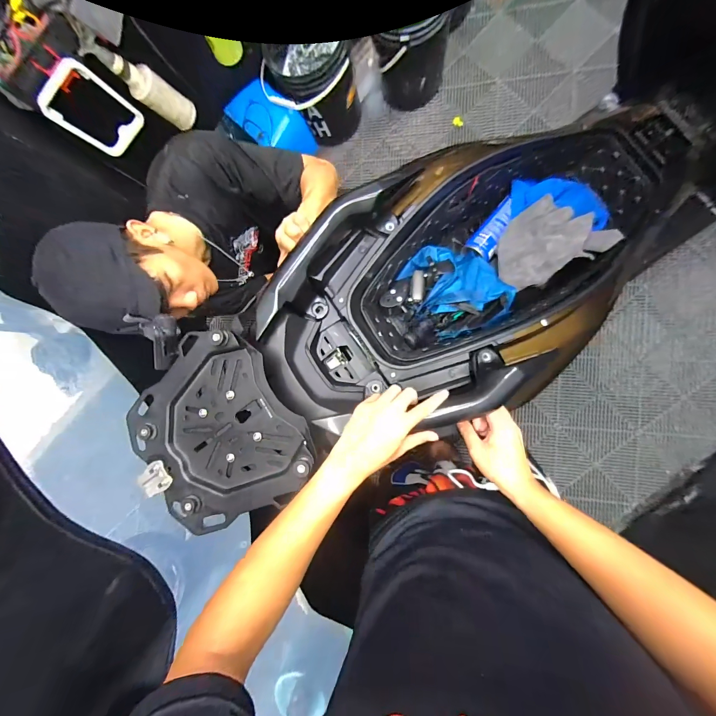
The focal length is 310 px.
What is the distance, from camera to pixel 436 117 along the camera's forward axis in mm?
1372

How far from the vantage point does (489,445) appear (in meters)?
0.45

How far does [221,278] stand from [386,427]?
597mm

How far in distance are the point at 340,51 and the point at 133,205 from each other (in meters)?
0.91

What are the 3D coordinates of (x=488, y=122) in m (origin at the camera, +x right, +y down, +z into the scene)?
(0.554, -1.000, 1.308)

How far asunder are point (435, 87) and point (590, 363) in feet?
4.50

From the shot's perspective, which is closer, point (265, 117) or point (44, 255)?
point (44, 255)

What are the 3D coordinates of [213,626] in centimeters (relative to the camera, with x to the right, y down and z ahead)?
(-14.4, 26.8, 30.6)

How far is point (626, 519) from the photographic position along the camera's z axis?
1.20 meters

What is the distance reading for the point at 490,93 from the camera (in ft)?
4.30

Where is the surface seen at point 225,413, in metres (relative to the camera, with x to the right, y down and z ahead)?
(-0.205, 0.086, 0.476)

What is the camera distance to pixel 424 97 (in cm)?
135.0

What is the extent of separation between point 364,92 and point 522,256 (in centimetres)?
126.9

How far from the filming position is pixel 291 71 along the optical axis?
1.21 m

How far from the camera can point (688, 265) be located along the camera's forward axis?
46.46 inches

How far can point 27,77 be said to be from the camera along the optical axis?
73.4cm

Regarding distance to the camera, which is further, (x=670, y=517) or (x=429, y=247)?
(x=670, y=517)

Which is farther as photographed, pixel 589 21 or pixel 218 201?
pixel 589 21

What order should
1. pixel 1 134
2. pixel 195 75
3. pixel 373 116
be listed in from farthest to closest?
1. pixel 373 116
2. pixel 195 75
3. pixel 1 134

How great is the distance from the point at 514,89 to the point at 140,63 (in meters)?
1.36

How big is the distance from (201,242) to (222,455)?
474mm

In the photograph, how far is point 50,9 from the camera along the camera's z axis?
68.0 centimetres

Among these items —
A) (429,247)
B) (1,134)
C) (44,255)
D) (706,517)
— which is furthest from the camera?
(706,517)
